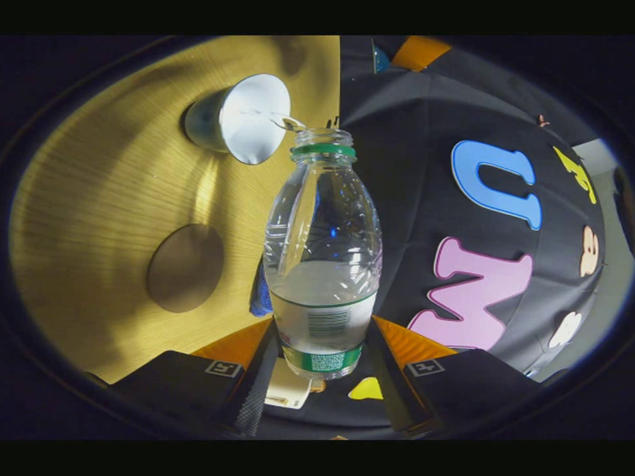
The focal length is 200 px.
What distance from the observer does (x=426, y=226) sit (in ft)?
1.426

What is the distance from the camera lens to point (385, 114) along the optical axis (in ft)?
1.591

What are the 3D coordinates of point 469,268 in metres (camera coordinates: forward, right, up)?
(0.368, 0.366, -0.074)

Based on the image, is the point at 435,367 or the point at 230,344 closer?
the point at 435,367

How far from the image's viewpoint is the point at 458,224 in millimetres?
406

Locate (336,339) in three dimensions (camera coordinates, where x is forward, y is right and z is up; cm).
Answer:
(10.2, 1.1, -6.6)

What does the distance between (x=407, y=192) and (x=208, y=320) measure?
520 mm

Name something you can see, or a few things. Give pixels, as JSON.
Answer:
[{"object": "water bottle", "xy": [323, 264]}, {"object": "round brown coaster", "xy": [186, 268]}, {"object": "desk", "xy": [96, 198]}, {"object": "teacup", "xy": [242, 119]}]

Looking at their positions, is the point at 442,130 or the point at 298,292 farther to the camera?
the point at 442,130

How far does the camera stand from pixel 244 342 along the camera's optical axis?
0.096 meters

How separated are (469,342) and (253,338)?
1.732 feet

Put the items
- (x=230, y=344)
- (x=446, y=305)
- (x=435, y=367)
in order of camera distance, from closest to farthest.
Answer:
1. (x=435, y=367)
2. (x=230, y=344)
3. (x=446, y=305)

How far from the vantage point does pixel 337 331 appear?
3.92 inches

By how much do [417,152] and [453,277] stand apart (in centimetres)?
41.6

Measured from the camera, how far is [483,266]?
0.355m

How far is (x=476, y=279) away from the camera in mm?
354

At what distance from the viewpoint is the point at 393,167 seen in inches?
19.72

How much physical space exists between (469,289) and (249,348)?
0.490 m
